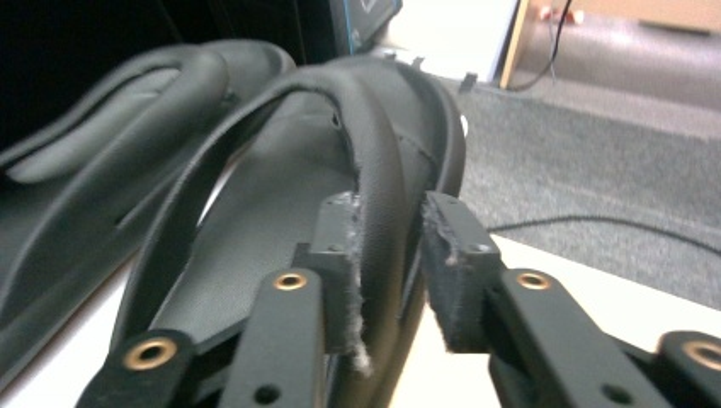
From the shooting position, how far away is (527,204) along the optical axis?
3.753ft

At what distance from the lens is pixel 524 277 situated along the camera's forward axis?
7.0 cm

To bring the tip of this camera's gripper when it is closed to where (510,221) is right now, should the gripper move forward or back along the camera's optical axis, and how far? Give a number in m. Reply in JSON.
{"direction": "forward", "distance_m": 1.002}

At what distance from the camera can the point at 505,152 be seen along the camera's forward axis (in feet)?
4.209

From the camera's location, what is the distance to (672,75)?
4.704 feet

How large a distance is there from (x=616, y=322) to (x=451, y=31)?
160.4 centimetres

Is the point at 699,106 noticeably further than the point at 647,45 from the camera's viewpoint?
No

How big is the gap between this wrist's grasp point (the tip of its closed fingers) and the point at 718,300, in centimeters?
122.7

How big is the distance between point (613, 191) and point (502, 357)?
1.319 meters

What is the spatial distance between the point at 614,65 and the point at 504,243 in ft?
5.167

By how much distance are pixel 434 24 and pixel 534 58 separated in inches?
18.25

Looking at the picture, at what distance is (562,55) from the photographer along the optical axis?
5.173 feet

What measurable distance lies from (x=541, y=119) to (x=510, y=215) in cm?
46.4

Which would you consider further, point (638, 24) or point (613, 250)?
point (638, 24)

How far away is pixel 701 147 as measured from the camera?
3.979ft

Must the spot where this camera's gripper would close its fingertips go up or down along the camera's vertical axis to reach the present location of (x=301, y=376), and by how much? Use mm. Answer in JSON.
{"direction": "down", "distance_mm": 17}

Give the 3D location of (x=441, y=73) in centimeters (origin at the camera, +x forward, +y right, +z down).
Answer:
(158.9, 35.1, -55.8)

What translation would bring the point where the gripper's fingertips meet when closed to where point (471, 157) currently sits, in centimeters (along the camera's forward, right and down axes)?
(117.5, 38.1, -16.8)

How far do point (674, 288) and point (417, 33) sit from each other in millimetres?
1402

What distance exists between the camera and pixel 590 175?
1.186 metres

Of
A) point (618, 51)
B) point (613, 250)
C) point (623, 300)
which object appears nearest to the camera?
point (623, 300)

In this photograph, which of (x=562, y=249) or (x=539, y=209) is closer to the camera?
(x=562, y=249)

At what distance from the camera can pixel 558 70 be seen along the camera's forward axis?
1.518 meters

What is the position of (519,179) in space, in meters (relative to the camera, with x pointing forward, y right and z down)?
(1.207, 0.522, -0.079)

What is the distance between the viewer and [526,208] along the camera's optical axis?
1.139 m

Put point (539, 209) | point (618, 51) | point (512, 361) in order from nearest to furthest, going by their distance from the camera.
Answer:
point (512, 361)
point (539, 209)
point (618, 51)

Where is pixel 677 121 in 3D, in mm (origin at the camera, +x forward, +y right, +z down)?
(1287, 1115, -288)
